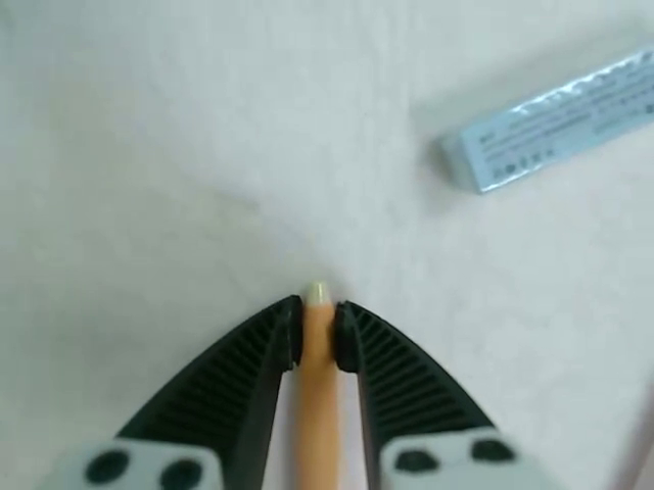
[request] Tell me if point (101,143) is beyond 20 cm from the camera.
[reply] no
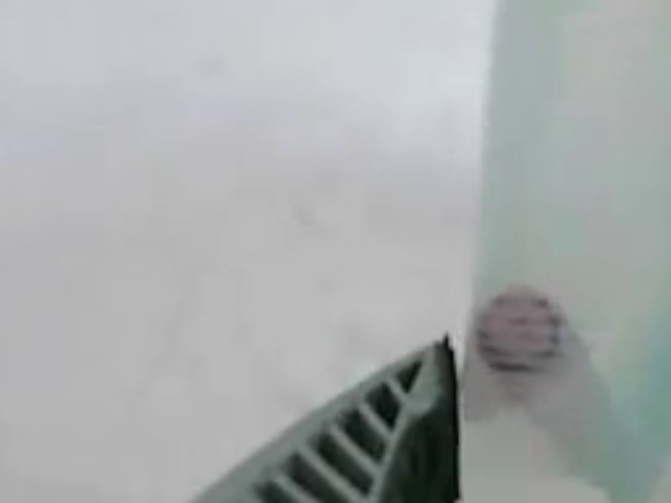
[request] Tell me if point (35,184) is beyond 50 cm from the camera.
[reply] no
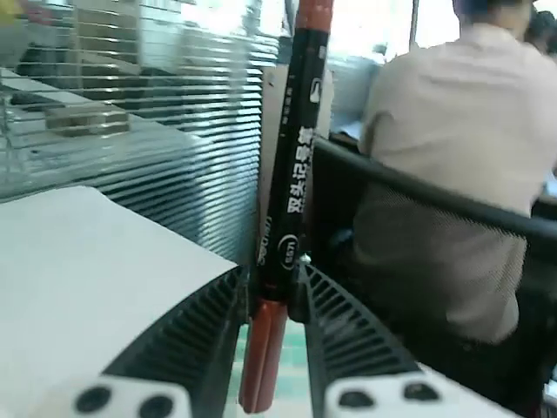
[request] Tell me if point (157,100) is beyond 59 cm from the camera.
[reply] yes
